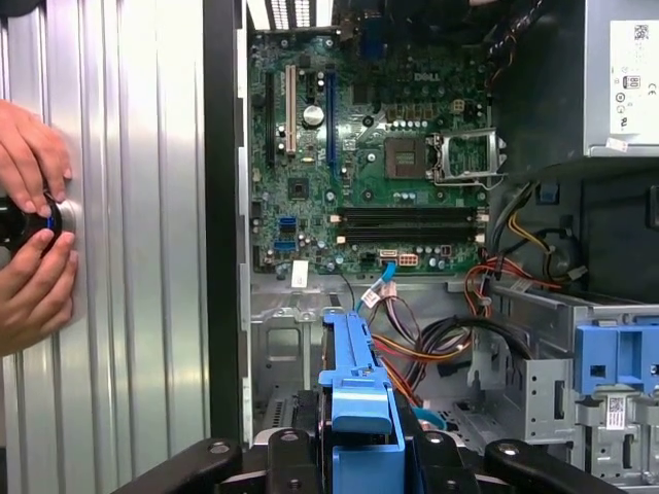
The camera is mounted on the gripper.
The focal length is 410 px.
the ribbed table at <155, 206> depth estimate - 43 cm
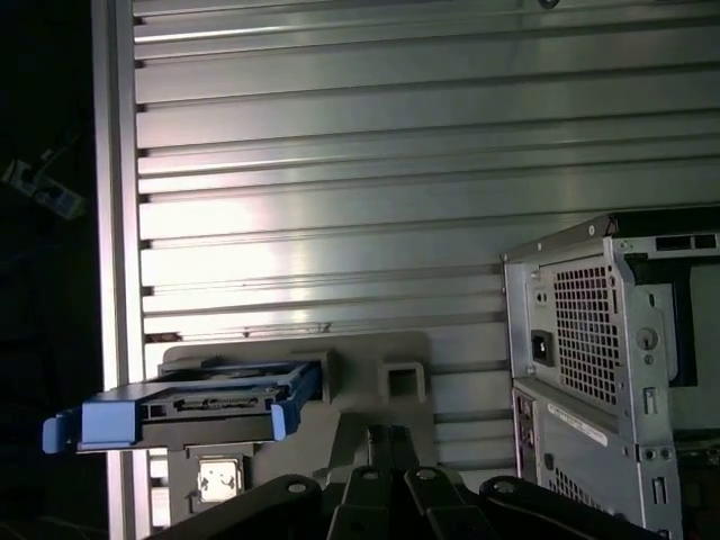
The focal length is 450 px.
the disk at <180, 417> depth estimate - 21 cm
